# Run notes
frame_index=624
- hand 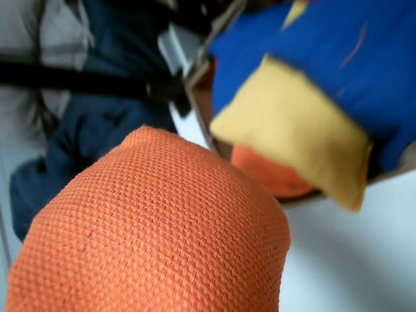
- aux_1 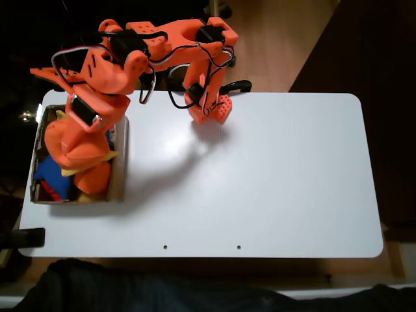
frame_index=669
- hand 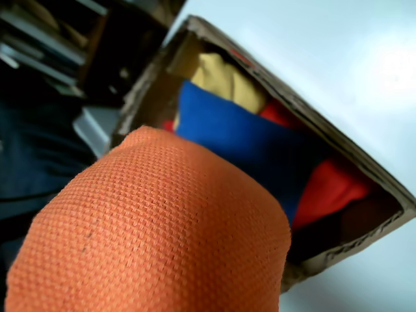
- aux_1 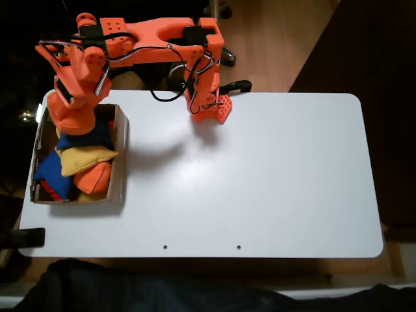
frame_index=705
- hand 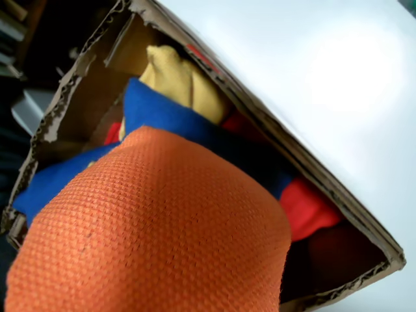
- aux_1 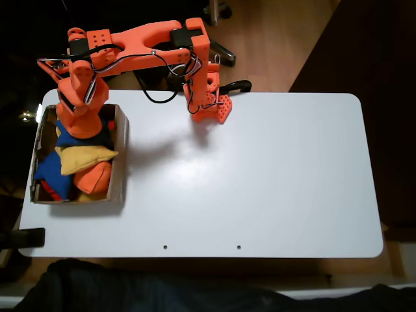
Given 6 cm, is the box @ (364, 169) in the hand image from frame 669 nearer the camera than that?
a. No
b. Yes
a
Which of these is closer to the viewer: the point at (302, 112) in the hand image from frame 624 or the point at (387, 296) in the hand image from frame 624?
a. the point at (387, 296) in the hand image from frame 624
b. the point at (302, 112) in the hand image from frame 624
b
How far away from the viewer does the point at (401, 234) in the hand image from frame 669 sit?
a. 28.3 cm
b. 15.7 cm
b
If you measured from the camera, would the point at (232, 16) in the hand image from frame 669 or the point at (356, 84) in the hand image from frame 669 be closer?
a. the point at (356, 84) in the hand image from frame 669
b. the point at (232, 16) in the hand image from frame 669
a
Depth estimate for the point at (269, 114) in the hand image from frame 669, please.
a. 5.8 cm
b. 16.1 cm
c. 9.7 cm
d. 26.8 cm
b
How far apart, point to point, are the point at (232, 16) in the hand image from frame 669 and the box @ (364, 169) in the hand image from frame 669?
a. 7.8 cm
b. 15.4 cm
b
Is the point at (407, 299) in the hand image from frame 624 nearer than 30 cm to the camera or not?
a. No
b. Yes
b
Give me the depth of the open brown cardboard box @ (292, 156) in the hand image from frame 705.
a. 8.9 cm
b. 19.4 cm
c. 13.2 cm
a
